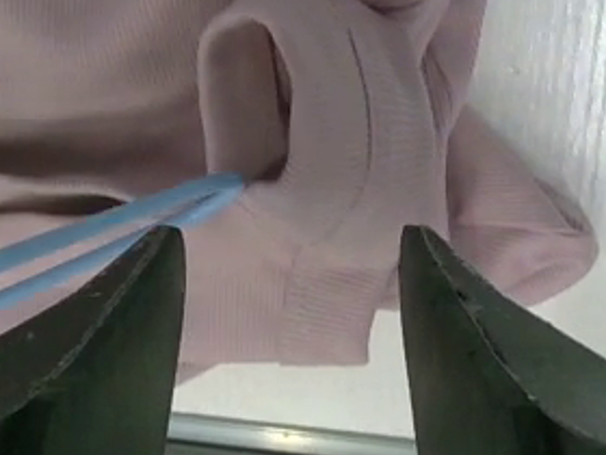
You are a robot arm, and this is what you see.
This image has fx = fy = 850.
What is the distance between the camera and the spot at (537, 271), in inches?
approximately 9.5 in
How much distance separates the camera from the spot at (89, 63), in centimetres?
approximately 20.9 cm
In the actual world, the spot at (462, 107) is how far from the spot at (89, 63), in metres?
approximately 0.107 m
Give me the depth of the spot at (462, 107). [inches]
approximately 9.7 in
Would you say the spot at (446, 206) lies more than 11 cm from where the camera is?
yes
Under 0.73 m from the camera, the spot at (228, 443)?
yes
